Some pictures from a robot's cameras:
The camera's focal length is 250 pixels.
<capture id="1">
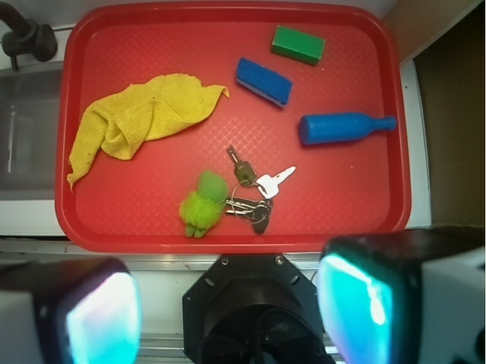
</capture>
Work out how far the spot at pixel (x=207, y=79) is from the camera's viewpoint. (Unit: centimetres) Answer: 33.1 centimeters
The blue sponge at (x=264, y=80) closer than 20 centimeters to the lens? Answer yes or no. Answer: no
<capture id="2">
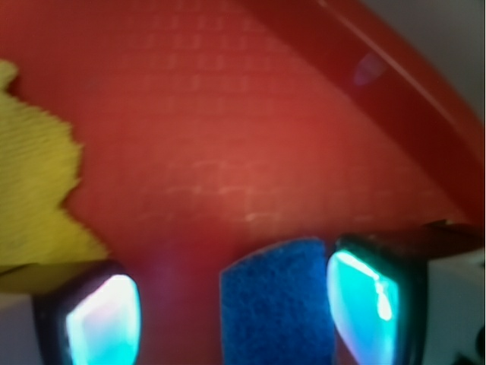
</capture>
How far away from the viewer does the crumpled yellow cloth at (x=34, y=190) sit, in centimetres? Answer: 9.4 centimeters
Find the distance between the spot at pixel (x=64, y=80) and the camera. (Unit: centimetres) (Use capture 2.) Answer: 10.5 centimeters
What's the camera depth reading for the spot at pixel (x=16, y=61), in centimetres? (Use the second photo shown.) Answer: 10.4 centimeters
